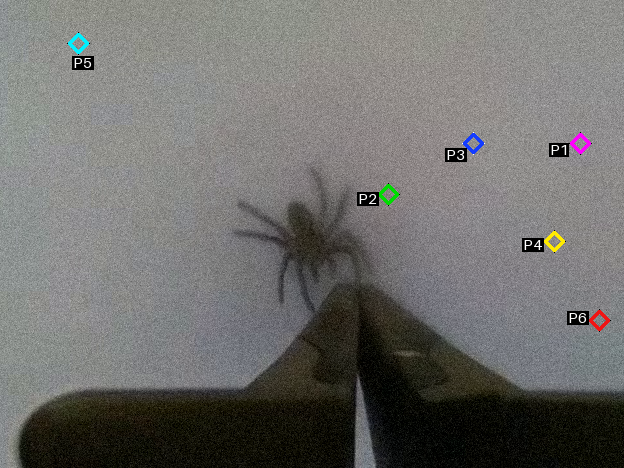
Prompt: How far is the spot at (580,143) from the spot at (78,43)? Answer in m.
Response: They're about 0.139 metres apart.

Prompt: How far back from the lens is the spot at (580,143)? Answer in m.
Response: Depth: 0.110 metres.

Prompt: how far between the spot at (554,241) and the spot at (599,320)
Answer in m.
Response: 0.025 metres or so.

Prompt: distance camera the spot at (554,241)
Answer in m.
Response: Its depth is about 0.111 metres.

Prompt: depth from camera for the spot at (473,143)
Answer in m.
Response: The camera is 0.112 metres from the spot at (473,143).

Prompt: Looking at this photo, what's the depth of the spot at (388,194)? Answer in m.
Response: Approximately 0.113 metres.

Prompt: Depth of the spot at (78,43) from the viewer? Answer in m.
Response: It's about 0.117 metres away.

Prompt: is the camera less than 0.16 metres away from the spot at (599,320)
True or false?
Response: true

